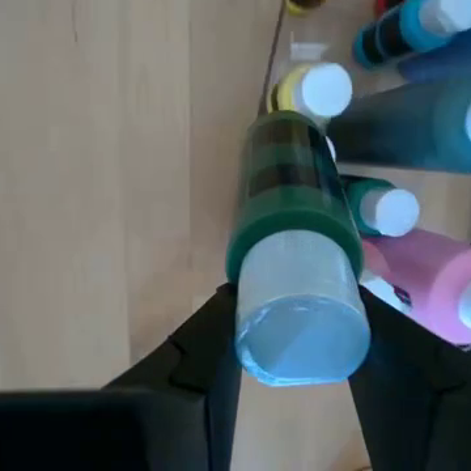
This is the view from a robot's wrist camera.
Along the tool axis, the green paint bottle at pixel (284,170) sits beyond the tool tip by 17 mm.
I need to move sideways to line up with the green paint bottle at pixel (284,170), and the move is 3 mm left.
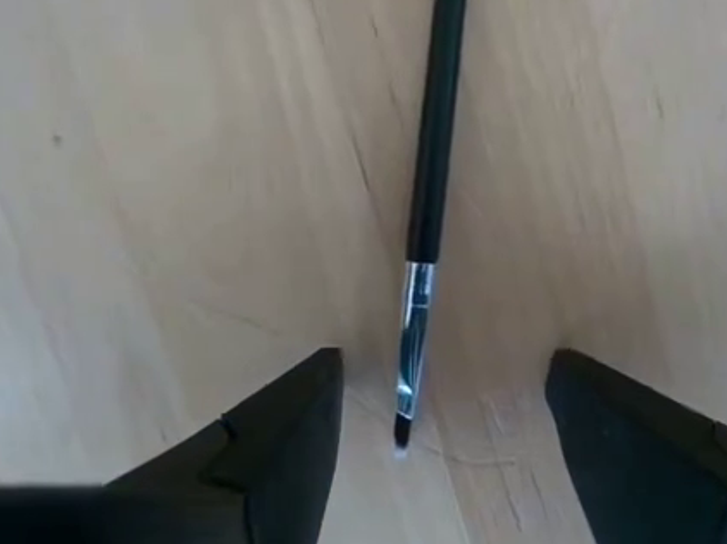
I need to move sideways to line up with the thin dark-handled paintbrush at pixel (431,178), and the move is 5 mm left.
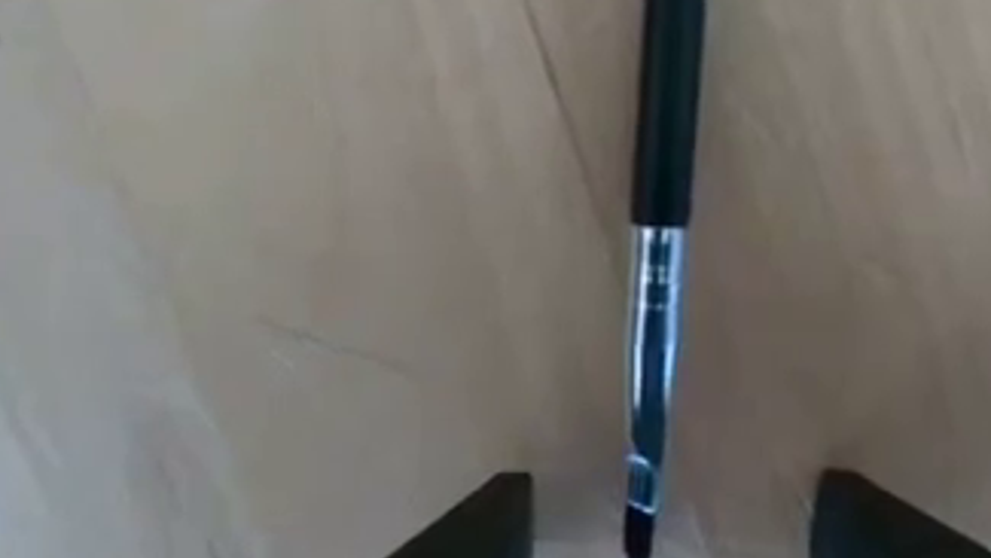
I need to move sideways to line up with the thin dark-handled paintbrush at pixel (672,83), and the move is 4 mm left.
